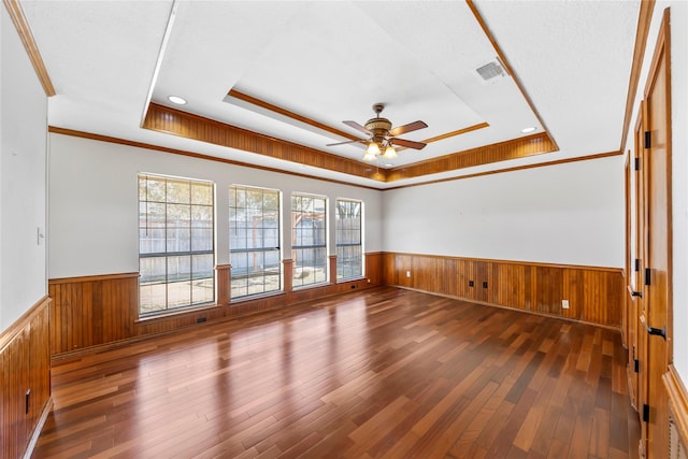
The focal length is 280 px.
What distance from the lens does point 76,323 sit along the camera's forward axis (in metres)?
3.19

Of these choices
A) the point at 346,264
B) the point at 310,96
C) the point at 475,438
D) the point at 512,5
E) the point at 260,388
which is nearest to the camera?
the point at 512,5

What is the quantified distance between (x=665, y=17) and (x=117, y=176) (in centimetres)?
467

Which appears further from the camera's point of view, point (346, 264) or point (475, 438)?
point (346, 264)

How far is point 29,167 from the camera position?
5.86 feet

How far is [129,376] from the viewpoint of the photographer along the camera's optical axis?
2684 mm

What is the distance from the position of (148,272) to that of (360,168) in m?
3.80

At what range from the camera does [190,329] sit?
391 centimetres

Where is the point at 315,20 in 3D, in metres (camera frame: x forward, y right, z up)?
(1.93, -0.19, 1.41)

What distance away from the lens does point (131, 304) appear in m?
3.55

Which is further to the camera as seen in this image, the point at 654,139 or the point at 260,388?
the point at 260,388

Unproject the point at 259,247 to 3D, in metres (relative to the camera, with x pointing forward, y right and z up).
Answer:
(4.88, -1.45, -0.31)

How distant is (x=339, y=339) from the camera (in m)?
3.56

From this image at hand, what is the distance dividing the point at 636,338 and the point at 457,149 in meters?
3.31

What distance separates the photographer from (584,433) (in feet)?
6.34

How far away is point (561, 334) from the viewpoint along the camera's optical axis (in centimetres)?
370

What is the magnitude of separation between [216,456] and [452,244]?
5.06 m

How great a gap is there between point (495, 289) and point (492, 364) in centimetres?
249

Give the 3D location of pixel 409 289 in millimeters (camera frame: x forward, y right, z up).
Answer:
(6359, 1452, -1344)

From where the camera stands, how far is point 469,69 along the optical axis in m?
2.05

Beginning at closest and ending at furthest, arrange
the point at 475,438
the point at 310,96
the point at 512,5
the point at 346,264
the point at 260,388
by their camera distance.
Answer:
the point at 512,5 < the point at 475,438 < the point at 260,388 < the point at 310,96 < the point at 346,264

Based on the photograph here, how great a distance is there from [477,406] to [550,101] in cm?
262
